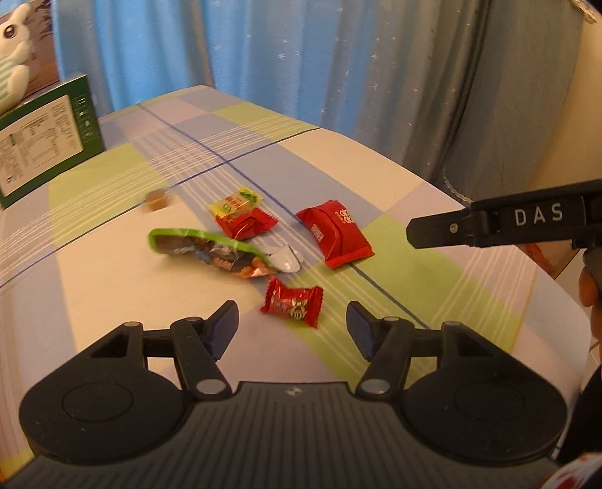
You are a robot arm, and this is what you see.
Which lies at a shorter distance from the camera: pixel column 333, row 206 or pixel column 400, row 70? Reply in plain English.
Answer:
Out of pixel column 333, row 206 and pixel column 400, row 70, closest to the camera is pixel column 333, row 206.
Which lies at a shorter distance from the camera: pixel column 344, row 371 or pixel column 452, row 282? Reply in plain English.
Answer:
Out of pixel column 344, row 371 and pixel column 452, row 282, closest to the camera is pixel column 344, row 371.
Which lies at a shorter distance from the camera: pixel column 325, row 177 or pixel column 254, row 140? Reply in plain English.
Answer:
Out of pixel column 325, row 177 and pixel column 254, row 140, closest to the camera is pixel column 325, row 177.
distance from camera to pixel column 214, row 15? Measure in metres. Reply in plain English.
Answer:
In camera coordinates, pixel column 214, row 15 has a depth of 0.522 meters.
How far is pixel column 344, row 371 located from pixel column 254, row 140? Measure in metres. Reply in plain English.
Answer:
The distance from pixel column 344, row 371 to pixel column 254, row 140 is 0.310 meters.
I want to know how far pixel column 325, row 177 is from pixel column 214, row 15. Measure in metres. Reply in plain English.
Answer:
The estimated distance from pixel column 214, row 15 to pixel column 325, row 177 is 0.585 meters.
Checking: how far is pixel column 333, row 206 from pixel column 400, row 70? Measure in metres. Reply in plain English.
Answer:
Measured point to point, pixel column 333, row 206 and pixel column 400, row 70 are 0.883 meters apart.
